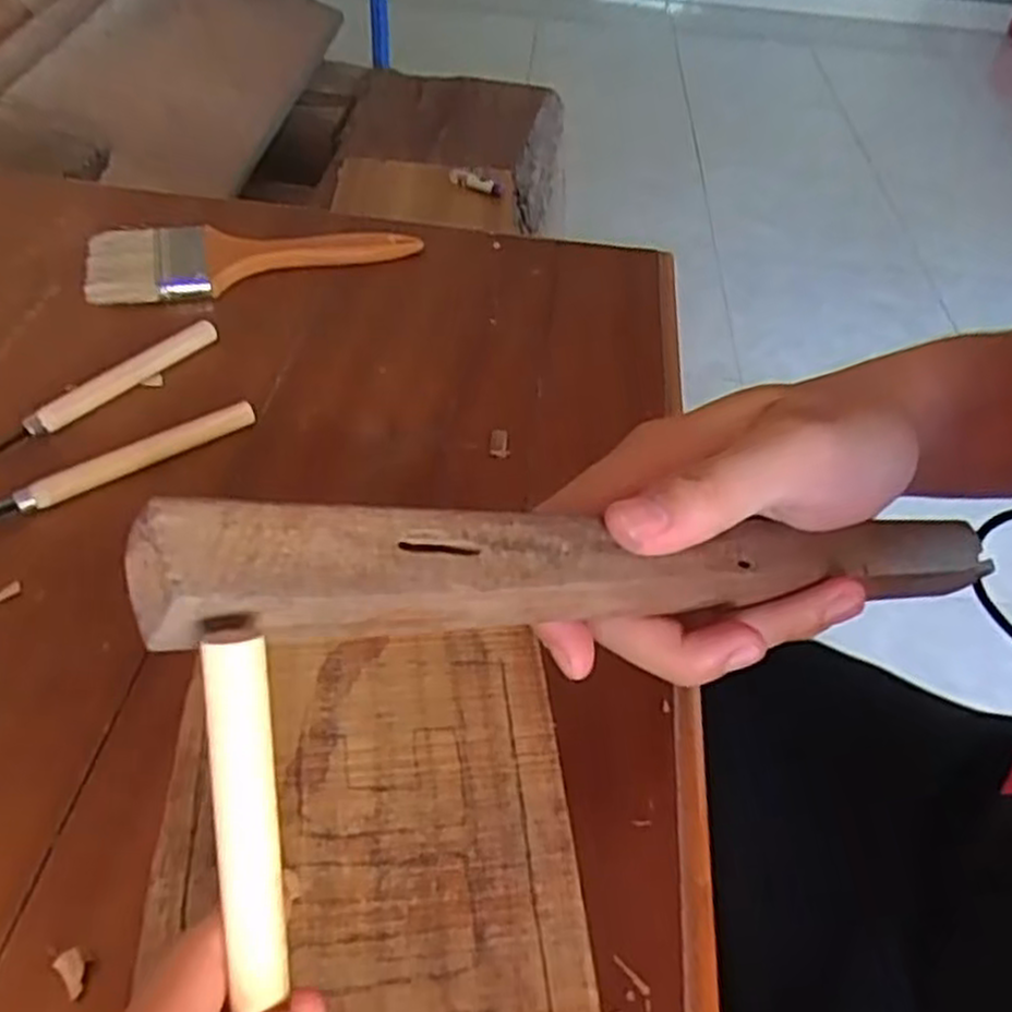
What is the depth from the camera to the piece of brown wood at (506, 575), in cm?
23.9
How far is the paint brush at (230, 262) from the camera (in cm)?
50.7
